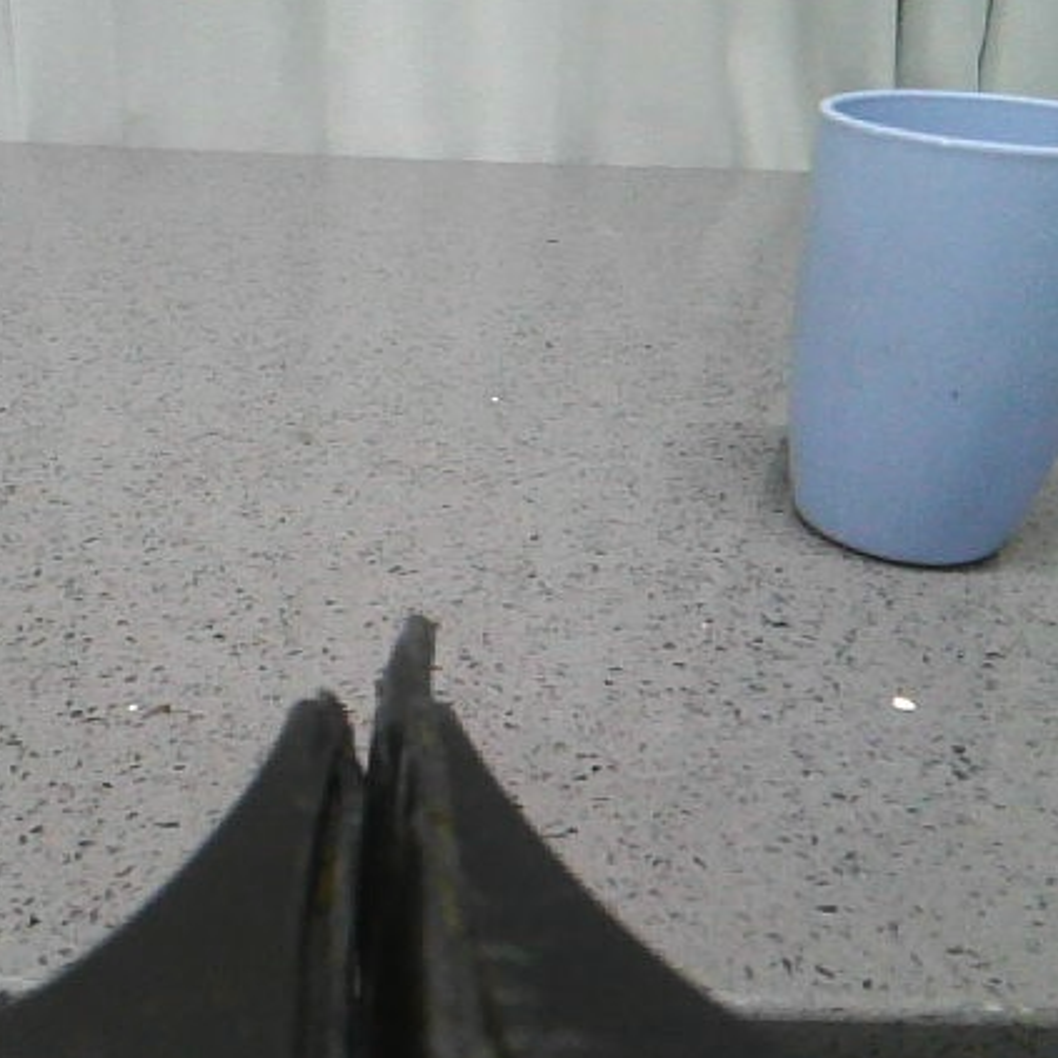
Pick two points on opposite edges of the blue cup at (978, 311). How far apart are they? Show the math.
Actual size ≈ 12.1 cm
Endpoints: (948, 565), (1005, 96)
Size in the image = √((1005 - 948)² + (565 - 96)²) = 472 px
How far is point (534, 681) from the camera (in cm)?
26.3
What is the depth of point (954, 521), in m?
0.305
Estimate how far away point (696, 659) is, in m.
0.273
